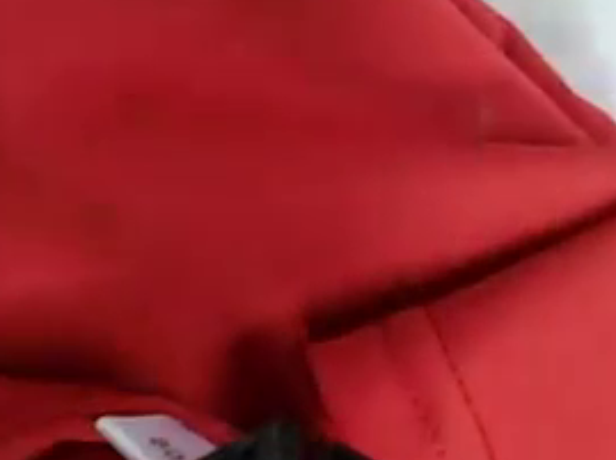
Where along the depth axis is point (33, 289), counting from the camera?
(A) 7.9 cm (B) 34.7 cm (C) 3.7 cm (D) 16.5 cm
D
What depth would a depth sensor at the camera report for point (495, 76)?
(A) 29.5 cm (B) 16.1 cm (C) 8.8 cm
B
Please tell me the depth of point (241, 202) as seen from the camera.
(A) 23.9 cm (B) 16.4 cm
B
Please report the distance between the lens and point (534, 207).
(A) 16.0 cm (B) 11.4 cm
A
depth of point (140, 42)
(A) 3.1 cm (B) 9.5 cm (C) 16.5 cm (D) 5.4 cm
C
